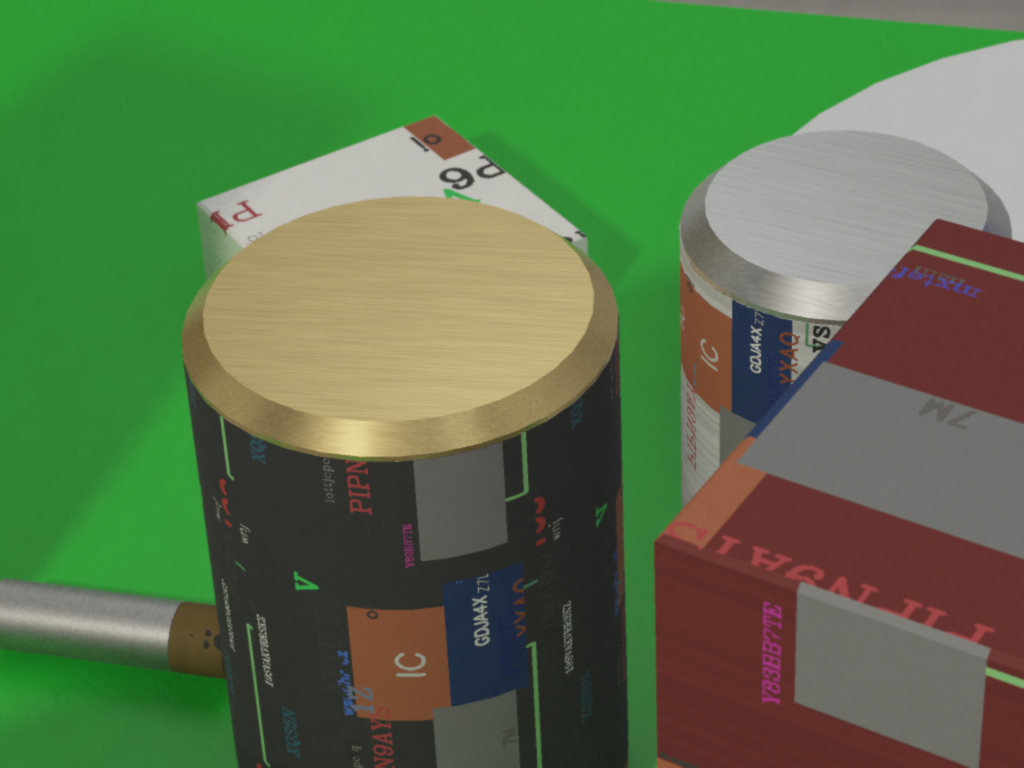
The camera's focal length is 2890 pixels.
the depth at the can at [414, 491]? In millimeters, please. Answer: 464 mm
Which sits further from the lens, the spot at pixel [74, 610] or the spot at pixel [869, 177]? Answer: The spot at pixel [74, 610]
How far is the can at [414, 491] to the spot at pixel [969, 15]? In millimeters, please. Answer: 2076 mm
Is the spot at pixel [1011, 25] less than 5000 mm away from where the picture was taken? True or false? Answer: True
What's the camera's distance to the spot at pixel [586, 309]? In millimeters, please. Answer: 483 mm
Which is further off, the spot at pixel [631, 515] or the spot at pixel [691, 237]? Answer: The spot at pixel [631, 515]
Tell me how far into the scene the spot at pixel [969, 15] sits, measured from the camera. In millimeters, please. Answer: 2472 mm
